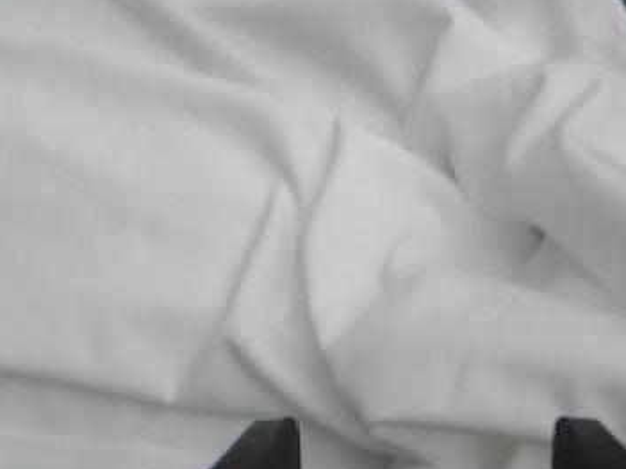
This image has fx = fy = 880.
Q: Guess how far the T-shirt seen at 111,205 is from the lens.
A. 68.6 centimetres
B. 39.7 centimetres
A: B. 39.7 centimetres
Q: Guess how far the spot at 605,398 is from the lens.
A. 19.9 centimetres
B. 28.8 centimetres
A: B. 28.8 centimetres
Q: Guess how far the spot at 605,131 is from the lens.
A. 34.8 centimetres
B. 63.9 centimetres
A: A. 34.8 centimetres
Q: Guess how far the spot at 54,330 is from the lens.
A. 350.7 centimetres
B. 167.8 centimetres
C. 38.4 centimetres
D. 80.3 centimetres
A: C. 38.4 centimetres
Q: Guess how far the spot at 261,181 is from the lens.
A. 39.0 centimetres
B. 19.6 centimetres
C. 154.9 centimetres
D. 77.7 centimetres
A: A. 39.0 centimetres
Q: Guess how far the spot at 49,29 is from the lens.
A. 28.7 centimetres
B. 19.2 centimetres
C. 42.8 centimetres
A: C. 42.8 centimetres
